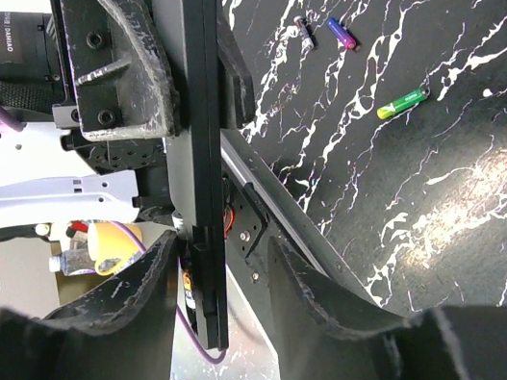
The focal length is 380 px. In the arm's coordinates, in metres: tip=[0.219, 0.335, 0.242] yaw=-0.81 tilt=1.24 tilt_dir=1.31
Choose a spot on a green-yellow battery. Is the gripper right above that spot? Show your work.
Green-yellow battery: pixel (401, 104)
Spot straight below the gripper: (488, 232)
Gap right in the picture ≈ -0.056 m
Gap up in the picture ≈ 0.109 m
Picture right, in the arm's axes = (cos(yaw), sin(yaw)) = (cos(-0.81), sin(-0.81)) = (0.689, -0.724)
Picture up, in the arm's axes = (-sin(yaw), cos(yaw)) = (0.724, 0.689)
Move = gap right * picture right + gap up * picture up = -0.056 * (0.689, -0.724) + 0.109 * (0.724, 0.689) = (0.040, 0.116) m
Target = tip + move = (0.219, 0.335) + (0.040, 0.116) = (0.259, 0.451) m
Distance to move = sqrt(0.040^2 + 0.116^2) = 0.123 m
Lined up (within 0.02 m)? 0.123 >= 0.02, so no
